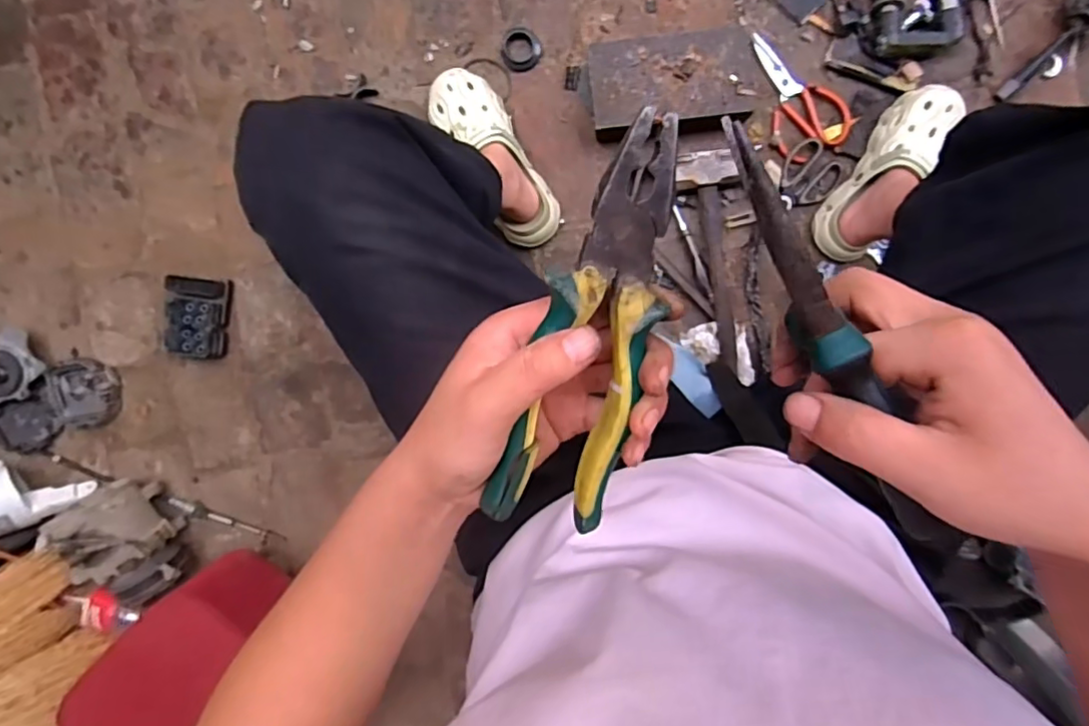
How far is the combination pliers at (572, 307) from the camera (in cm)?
26.1
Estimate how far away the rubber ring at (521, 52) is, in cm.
86.9
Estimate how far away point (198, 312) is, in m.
0.87
